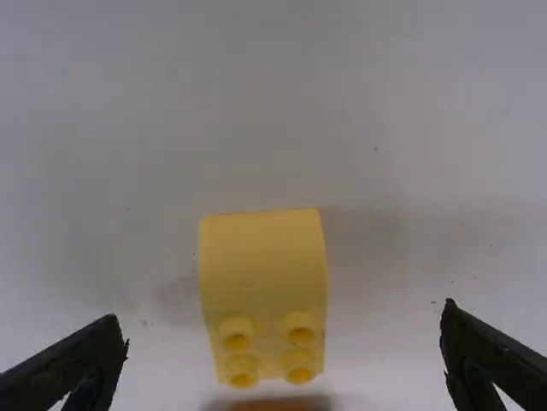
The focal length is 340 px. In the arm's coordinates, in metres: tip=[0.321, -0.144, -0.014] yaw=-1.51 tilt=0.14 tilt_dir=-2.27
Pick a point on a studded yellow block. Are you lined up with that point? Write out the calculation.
Studded yellow block: at (264, 287)
Spot straight below the gripper: (282, 330)
Error right in the picture ≈ -0.005 m
Error up in the picture ≈ 0.021 m
Picture right, in the arm's axes = (cos(yaw), sin(yaw)) = (cos(-1.51), sin(-1.51)) = (0.061, -0.998)
Picture up, in the arm's axes = (-sin(yaw), cos(yaw)) = (0.998, 0.061)
Move = error right × picture right + error up × picture up = -0.005 × (0.061, -0.998) + 0.021 × (0.998, 0.061) = (0.021, 0.006) m
Goal = tip + move = (0.321, -0.144) + (0.021, 0.006) = (0.342, -0.138) m
Distance to move = √(0.021² + 0.006²) = 0.022 m
Lined up (within 0.02 m)? 0.022 ≥ 0.02, so no
